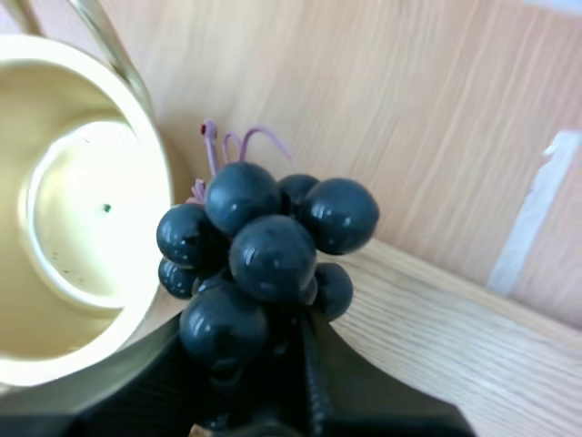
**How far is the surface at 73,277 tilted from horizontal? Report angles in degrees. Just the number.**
13

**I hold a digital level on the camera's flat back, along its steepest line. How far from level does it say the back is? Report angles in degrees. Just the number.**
12

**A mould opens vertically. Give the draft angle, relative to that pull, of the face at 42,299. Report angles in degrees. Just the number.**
13

